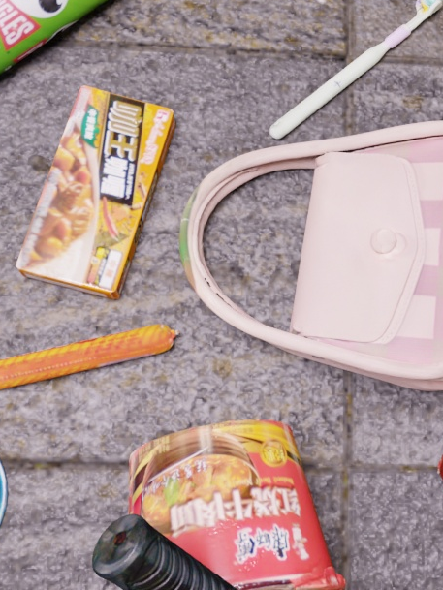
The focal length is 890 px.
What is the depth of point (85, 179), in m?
0.661
